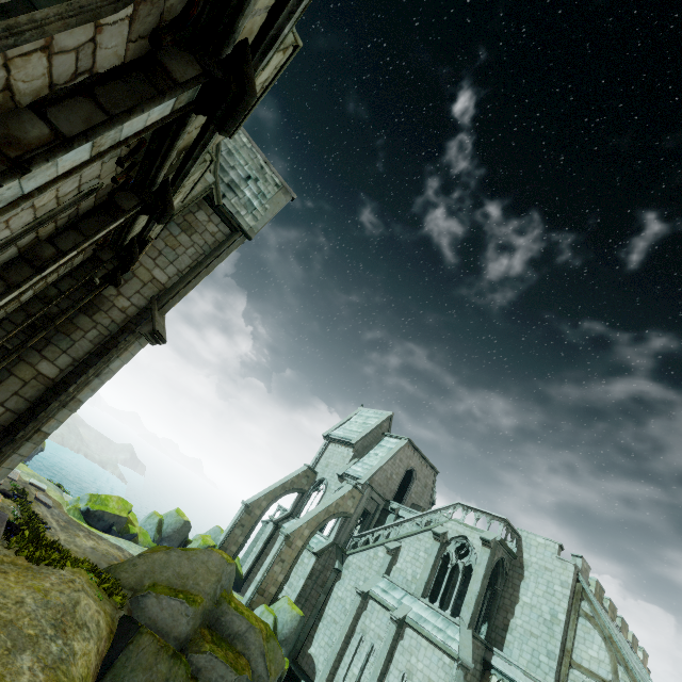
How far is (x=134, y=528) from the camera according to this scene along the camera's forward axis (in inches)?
963

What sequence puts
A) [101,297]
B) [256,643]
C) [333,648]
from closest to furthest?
[101,297], [256,643], [333,648]

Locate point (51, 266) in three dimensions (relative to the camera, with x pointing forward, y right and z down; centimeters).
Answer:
(489, -415, -106)

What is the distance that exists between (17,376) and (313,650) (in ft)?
83.8

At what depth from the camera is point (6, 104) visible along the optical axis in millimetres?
2221

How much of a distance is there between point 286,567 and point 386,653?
8503 mm

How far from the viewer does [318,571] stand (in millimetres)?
26469

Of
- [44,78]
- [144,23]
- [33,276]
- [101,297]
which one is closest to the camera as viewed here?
[44,78]

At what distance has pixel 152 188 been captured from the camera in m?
5.61

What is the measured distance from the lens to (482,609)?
24609 millimetres

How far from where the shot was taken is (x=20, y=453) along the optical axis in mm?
9914

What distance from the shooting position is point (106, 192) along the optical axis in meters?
5.04

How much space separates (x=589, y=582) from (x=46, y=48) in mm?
33236

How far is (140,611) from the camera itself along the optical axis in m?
14.8

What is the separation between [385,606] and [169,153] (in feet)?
86.4

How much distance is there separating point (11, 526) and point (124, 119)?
18831 mm

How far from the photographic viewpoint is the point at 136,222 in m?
7.00

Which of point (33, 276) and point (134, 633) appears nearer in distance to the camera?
point (33, 276)

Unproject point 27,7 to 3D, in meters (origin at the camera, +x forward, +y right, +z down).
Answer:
(1.84, -1.70, -1.80)

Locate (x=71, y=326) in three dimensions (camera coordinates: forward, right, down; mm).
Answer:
(11031, -8704, -465)

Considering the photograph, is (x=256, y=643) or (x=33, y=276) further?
(x=256, y=643)

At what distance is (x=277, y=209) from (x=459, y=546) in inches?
1013
